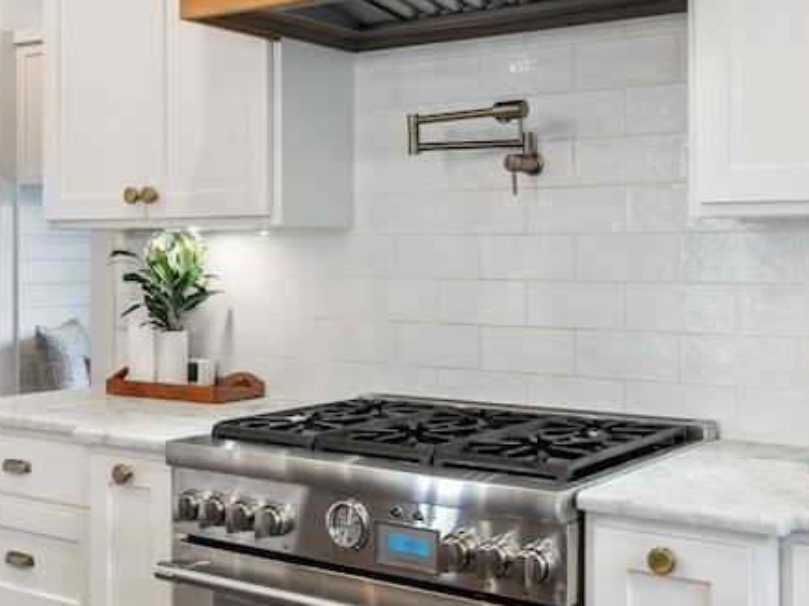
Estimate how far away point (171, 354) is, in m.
3.125
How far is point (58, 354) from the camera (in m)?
5.473
